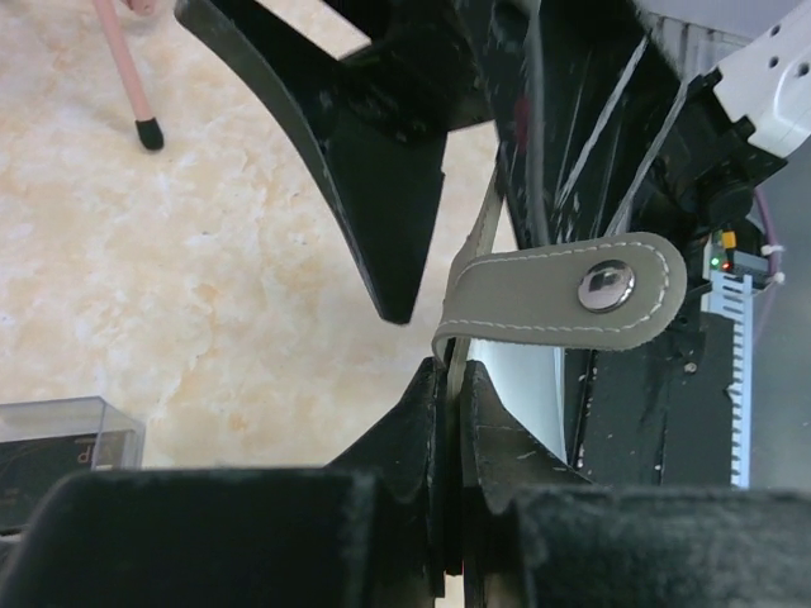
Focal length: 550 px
Q1. Is the snap placed to the right of the hand?
A1. yes

Q2. quick one: does the box at (20, 418) have to move left or right to line up with the gripper?
A2. right

Q3. Image-space vertical direction of the snap relative to the box at (20, 418): up or down?
A3. up

Q4. Seen from the camera, does the box at (20, 418) have to move closer or farther to get over to the snap?
A4. closer

